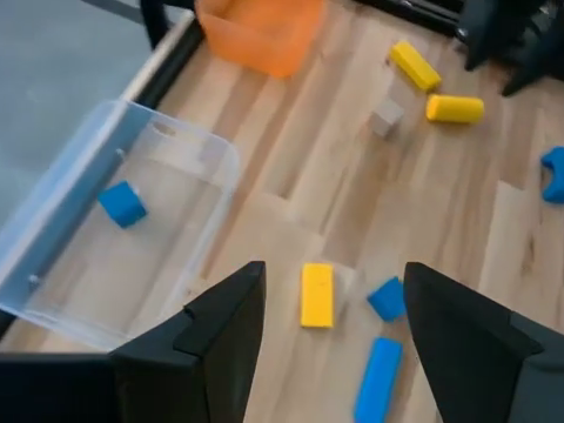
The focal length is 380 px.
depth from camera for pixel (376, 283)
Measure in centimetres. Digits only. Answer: 38.7
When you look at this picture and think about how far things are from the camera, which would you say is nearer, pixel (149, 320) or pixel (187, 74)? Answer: pixel (149, 320)
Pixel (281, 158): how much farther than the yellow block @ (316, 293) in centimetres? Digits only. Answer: 7.0
